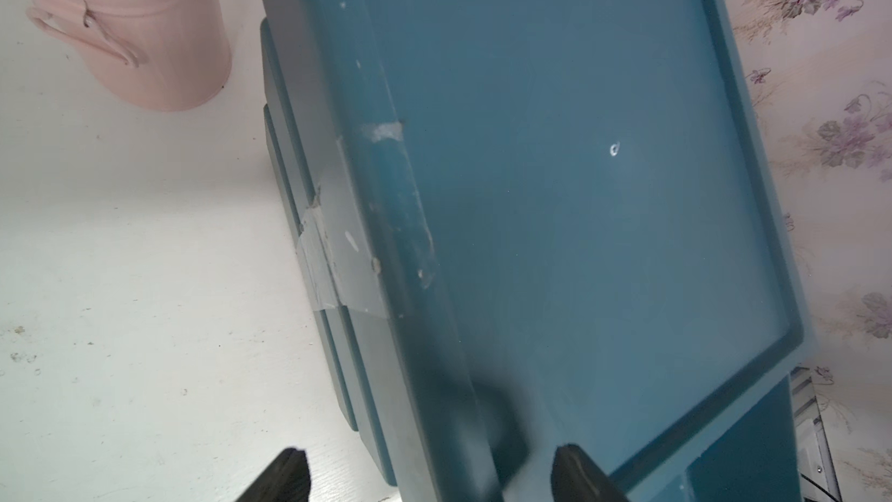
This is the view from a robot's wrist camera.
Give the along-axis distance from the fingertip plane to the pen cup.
Roughly 6.4 in

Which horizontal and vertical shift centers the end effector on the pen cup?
Left: 6.1 in and up: 3.9 in

